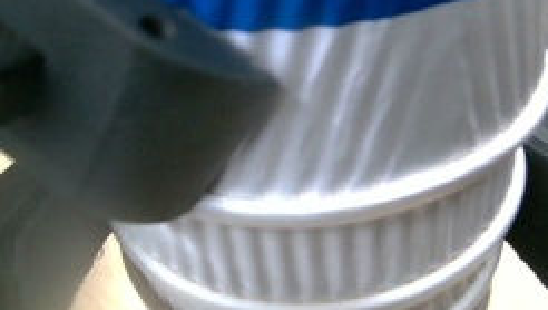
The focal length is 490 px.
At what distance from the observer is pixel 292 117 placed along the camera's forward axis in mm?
42

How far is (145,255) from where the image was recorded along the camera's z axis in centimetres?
6.2

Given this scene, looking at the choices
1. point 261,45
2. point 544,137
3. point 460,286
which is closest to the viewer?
point 261,45

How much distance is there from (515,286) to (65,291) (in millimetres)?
359

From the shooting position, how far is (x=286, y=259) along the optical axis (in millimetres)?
52

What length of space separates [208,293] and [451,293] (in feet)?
0.10

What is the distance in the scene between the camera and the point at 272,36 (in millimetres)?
39

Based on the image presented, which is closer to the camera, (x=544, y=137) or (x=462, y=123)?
(x=462, y=123)

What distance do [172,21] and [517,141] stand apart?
38mm

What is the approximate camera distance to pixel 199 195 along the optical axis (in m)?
0.05

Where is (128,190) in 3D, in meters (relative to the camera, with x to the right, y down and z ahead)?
(-0.014, 0.003, 0.046)

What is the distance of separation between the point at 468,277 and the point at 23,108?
5.5cm

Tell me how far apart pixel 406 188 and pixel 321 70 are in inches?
0.62

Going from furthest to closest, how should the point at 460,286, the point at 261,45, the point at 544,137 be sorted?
the point at 544,137 > the point at 460,286 > the point at 261,45

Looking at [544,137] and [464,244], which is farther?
[544,137]

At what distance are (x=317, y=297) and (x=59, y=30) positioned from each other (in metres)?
0.04

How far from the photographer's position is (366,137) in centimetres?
4.4

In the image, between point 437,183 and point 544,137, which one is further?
point 544,137

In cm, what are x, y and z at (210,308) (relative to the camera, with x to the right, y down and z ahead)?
(-0.8, 1.8, 5.9)

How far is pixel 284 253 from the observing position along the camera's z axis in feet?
0.17

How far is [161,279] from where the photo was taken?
62mm

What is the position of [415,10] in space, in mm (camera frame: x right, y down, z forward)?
(11, -12, 39)

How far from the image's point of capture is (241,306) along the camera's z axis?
0.06 metres
